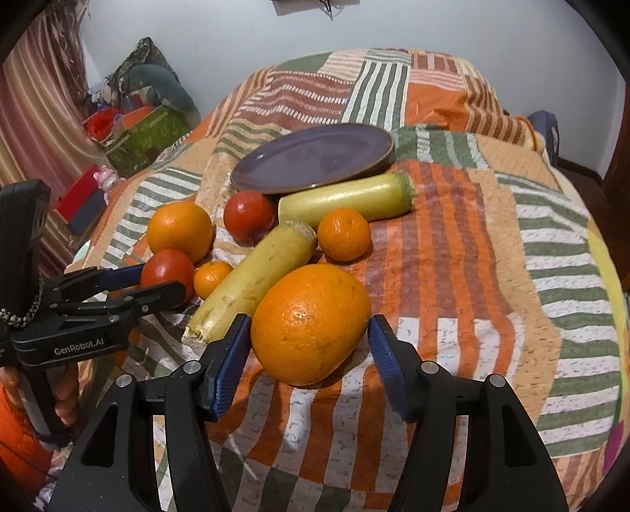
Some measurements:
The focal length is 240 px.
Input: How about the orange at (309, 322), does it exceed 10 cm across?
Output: no
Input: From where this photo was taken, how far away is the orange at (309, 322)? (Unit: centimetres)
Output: approximately 9.5 cm
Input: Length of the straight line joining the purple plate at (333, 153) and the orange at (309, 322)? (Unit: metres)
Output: approximately 0.238 m
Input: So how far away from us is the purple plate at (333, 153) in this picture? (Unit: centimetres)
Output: approximately 27.3 cm
